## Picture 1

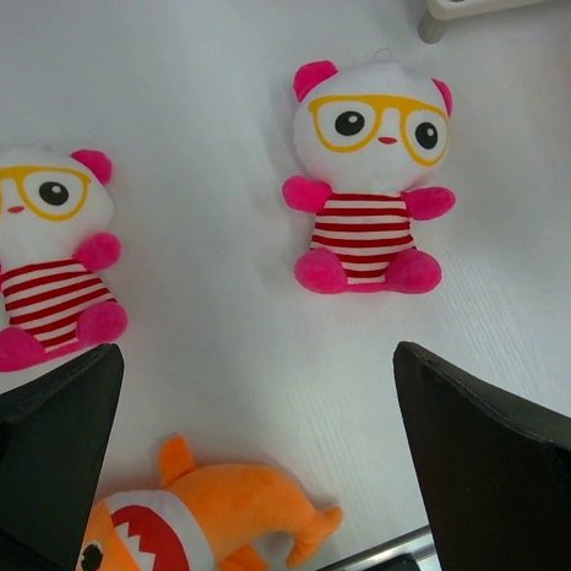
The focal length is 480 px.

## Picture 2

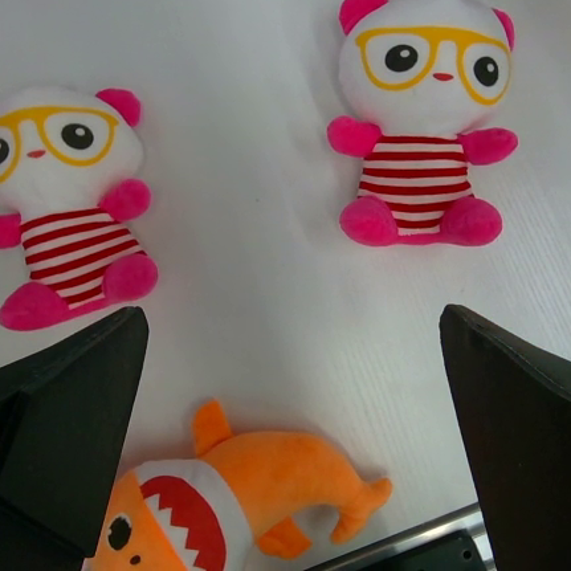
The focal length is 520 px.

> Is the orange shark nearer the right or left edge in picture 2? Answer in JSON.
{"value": "left"}
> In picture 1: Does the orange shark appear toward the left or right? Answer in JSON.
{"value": "left"}
